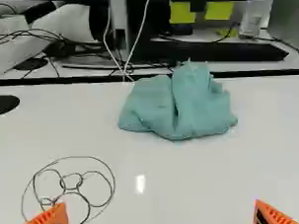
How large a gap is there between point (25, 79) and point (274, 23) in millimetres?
796

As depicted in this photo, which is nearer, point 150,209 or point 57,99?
point 150,209

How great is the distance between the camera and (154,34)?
90.5 centimetres

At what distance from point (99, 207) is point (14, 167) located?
0.153 m

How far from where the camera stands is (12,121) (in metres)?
0.446

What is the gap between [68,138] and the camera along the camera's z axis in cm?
40.2

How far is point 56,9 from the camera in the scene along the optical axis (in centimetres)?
82.9

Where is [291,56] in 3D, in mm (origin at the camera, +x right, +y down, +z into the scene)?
(418, -160, 713)

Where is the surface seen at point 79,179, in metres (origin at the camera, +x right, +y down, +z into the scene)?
(-0.098, 0.093, 0.319)

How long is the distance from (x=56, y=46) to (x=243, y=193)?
647mm

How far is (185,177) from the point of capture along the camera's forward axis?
0.318 meters

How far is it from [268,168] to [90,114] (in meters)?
0.331

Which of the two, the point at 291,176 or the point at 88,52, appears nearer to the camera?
the point at 291,176

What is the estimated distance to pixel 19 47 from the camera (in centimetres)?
67.4

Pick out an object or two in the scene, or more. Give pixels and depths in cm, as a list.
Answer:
- towel (178, 106): 43.5 cm

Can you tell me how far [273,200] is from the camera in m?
0.276

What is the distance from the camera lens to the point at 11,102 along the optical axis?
50.8 centimetres

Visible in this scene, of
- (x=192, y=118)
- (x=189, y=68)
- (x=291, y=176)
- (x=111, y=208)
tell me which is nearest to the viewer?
(x=111, y=208)
